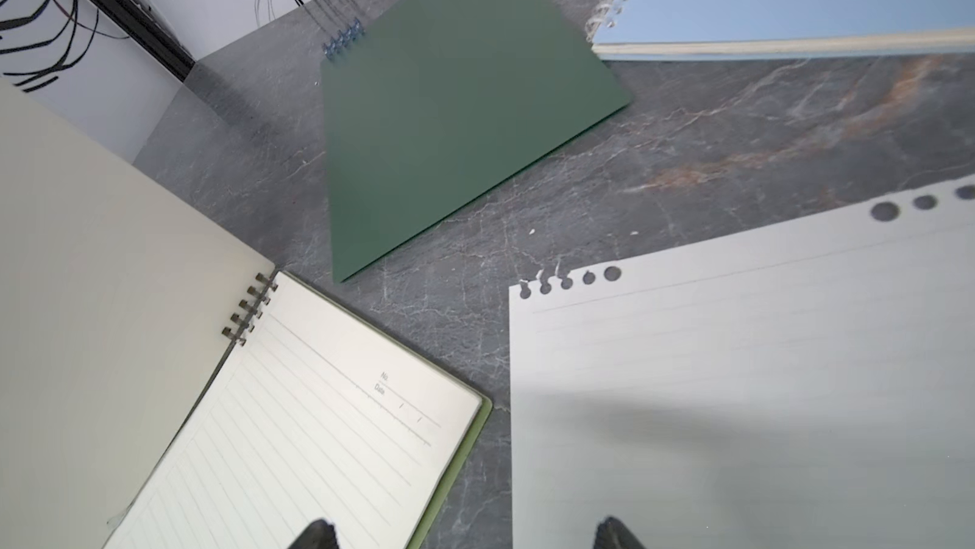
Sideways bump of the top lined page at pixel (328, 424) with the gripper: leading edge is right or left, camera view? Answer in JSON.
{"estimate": "left"}
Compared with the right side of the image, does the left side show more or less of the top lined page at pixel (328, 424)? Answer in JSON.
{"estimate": "more"}
